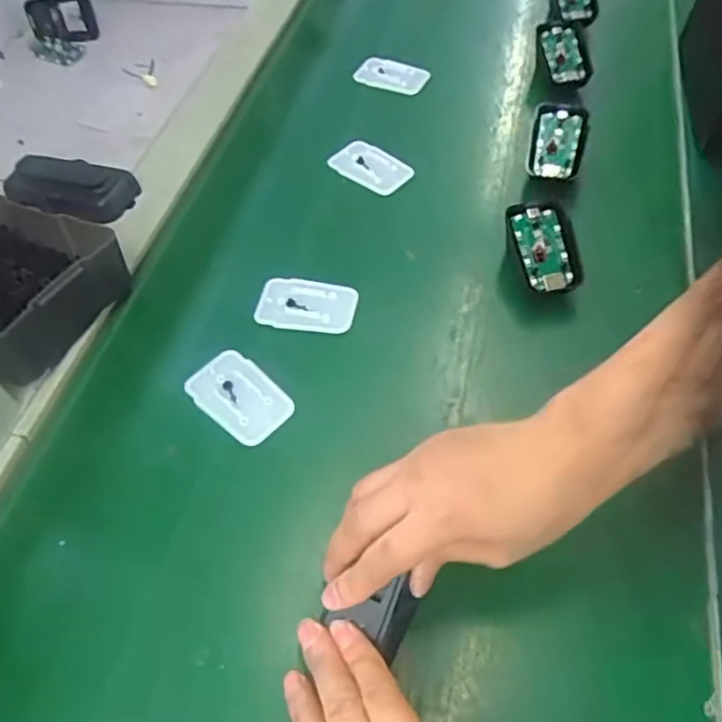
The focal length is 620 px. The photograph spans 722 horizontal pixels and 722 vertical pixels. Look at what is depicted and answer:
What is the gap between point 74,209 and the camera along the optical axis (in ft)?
1.621

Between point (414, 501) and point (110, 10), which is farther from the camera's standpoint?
point (110, 10)

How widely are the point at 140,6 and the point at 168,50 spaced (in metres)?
0.084

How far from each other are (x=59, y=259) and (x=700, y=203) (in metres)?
0.517

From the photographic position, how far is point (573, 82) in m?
0.576

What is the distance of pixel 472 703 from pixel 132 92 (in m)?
0.591

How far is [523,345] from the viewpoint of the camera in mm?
438

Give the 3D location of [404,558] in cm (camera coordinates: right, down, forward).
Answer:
(2.0, 8.9, 28.1)

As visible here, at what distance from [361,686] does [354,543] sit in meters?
0.062

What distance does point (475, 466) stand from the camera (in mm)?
286

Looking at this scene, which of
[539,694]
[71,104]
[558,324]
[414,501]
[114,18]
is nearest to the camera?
[414,501]

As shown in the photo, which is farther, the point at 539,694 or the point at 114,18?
the point at 114,18

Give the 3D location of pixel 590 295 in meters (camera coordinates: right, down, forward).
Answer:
(0.167, -0.047, 0.453)

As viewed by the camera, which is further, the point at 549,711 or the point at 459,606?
the point at 459,606

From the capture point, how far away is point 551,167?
50.0 centimetres

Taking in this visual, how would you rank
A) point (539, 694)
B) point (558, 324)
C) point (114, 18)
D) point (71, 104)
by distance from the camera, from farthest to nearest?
1. point (114, 18)
2. point (71, 104)
3. point (558, 324)
4. point (539, 694)

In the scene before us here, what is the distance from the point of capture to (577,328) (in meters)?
0.447

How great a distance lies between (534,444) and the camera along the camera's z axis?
0.288 meters

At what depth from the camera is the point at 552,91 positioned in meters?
0.574

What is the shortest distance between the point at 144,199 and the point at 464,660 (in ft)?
1.369

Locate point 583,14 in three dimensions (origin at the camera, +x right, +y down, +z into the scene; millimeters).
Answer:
(229, -356, 641)

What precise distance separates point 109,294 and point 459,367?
247 millimetres

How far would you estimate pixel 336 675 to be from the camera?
28.4 centimetres
